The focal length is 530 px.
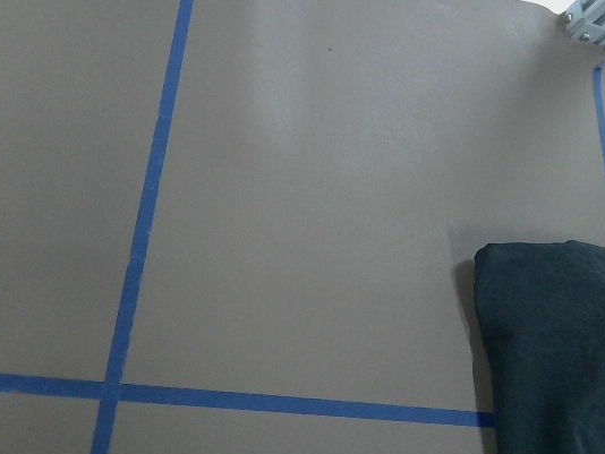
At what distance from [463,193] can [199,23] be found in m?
0.250

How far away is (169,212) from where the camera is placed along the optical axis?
358 mm

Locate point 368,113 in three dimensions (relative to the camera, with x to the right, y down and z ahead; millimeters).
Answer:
(54, -93, 430)

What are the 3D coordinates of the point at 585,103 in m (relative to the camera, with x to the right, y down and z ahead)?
(0.274, -0.120, 0.502)

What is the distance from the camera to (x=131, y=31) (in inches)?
15.65

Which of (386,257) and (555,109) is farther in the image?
(555,109)

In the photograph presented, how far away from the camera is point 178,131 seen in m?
0.380

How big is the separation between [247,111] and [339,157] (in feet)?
0.256

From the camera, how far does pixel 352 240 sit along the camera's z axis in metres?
0.387

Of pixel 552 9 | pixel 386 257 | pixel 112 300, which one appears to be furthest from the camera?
pixel 552 9

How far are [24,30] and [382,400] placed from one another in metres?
0.357

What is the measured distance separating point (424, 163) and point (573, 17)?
0.250m

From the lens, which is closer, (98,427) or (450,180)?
(98,427)

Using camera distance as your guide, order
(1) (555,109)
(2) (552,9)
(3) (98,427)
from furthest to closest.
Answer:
(2) (552,9), (1) (555,109), (3) (98,427)

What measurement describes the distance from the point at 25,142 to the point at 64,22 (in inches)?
3.95

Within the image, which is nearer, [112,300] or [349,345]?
[112,300]

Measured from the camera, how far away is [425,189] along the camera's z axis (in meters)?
0.419

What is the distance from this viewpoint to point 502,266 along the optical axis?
402mm

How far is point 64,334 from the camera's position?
1.036 ft

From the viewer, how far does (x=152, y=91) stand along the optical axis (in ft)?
1.264

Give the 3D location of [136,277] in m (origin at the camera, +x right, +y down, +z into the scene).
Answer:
(-0.105, 0.032, 0.337)

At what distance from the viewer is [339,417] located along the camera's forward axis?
0.340m

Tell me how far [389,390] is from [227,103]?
0.238 m
